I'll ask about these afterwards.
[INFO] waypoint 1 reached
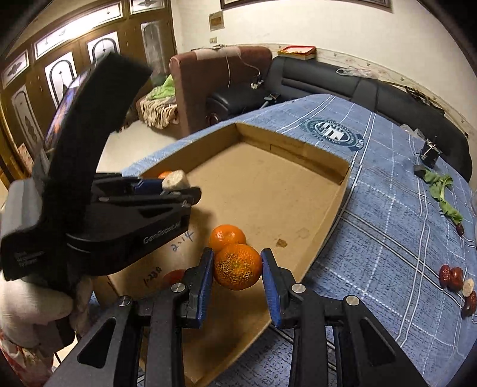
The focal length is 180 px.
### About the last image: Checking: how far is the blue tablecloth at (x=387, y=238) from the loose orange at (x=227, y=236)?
about 203 millimeters

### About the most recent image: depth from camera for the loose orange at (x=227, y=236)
about 152 millimeters

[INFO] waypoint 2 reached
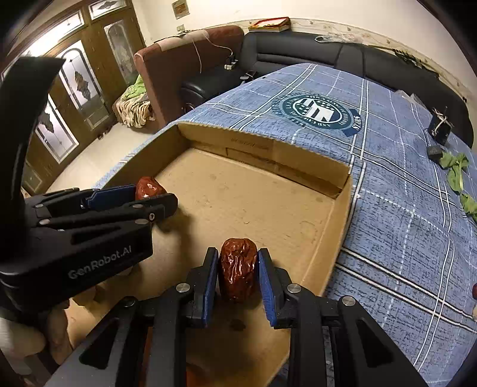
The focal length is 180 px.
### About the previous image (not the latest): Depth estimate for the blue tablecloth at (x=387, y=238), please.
about 172 millimeters

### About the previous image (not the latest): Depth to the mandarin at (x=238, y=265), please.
about 106 millimeters

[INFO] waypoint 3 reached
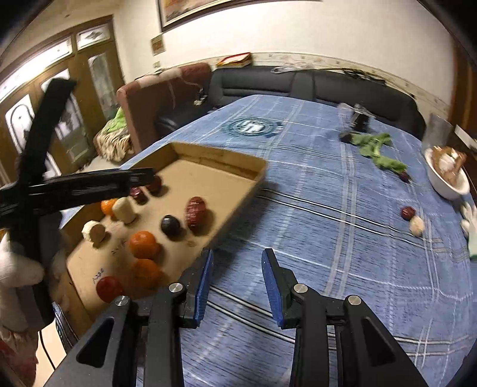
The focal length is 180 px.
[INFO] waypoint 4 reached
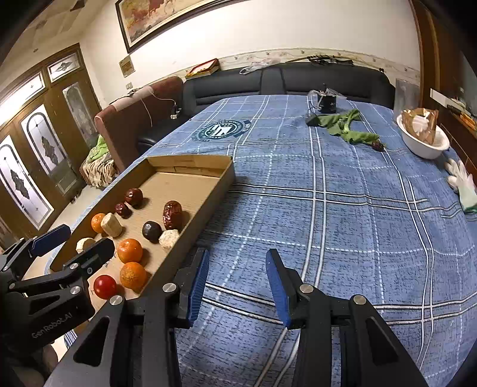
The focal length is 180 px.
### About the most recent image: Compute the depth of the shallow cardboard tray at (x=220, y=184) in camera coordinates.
about 235 millimeters

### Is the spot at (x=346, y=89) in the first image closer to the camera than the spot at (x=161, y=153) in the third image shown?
nope

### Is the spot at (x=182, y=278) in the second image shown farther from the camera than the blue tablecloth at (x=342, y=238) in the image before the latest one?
nope

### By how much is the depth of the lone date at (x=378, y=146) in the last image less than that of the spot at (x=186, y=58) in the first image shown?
723 millimeters

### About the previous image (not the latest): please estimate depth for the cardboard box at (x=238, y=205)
about 192 millimeters

